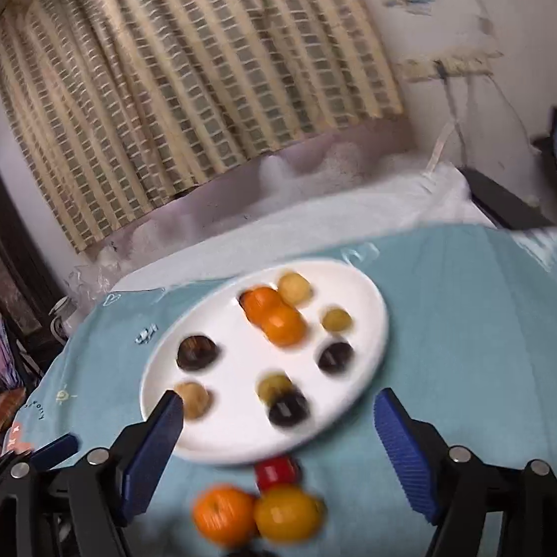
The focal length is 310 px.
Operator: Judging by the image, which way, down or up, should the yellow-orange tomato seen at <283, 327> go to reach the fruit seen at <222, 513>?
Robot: down
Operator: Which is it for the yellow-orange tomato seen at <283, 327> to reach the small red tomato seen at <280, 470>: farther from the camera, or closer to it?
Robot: closer
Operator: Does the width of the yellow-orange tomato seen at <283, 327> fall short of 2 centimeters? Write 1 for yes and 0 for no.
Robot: 0
